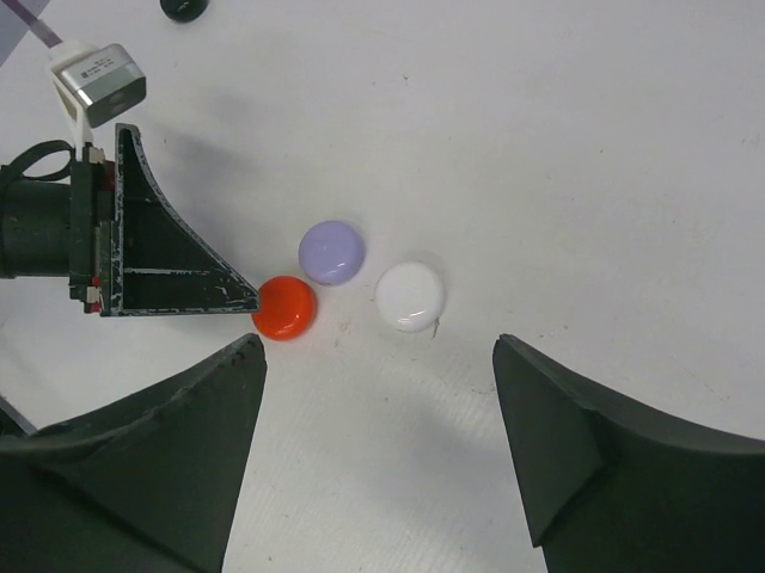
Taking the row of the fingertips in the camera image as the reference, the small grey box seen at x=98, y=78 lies above it.
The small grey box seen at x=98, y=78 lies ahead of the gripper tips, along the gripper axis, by 0.174 meters.
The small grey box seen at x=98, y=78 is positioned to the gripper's left.
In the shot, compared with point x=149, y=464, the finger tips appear higher.
